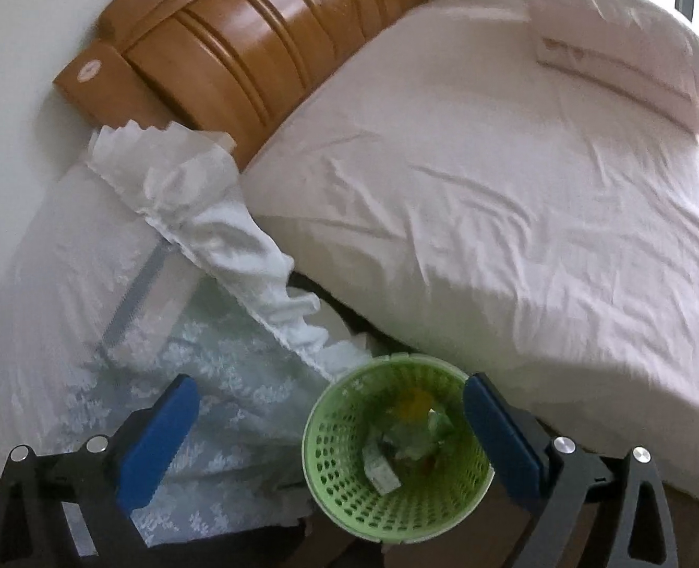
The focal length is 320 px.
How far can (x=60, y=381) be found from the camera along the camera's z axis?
0.217 meters

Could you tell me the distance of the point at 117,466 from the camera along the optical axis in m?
0.057

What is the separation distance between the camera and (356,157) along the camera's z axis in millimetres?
658

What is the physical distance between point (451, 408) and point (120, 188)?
2.106ft

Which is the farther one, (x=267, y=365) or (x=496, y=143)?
(x=496, y=143)

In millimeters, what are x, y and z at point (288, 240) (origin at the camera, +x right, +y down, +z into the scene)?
(-122, -86, 632)

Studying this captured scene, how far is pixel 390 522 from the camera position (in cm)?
37.0

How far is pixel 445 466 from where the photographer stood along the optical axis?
54.5cm

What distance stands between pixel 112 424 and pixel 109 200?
0.922 feet

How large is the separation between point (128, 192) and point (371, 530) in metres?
0.526

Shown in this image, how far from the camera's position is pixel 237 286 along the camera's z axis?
1.078 feet

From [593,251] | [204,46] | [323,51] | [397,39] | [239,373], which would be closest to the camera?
[239,373]

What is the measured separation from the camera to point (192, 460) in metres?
0.387

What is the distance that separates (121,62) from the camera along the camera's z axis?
426 mm

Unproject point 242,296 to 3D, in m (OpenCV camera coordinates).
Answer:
(-0.117, 0.014, 0.341)

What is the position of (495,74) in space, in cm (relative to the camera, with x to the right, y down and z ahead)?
(41.8, -58.4, 69.3)

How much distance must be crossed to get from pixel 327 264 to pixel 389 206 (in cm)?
15.8

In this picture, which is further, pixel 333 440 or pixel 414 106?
pixel 414 106

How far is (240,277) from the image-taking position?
0.316m

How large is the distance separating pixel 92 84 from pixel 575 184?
0.998 metres

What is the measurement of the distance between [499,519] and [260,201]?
1052 millimetres

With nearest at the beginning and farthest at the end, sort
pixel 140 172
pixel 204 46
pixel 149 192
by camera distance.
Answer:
pixel 149 192, pixel 140 172, pixel 204 46

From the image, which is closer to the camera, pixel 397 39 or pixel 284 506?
pixel 284 506
